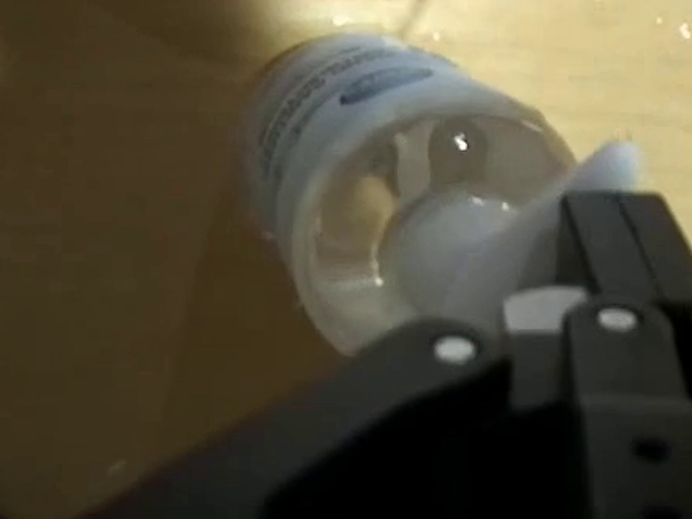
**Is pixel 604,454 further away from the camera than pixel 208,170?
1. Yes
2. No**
2. No

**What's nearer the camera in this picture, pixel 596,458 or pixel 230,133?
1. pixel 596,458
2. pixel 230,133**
1. pixel 596,458

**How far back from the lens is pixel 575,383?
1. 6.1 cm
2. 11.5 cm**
2. 11.5 cm

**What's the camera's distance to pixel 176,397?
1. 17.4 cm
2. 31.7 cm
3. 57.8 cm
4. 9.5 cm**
2. 31.7 cm

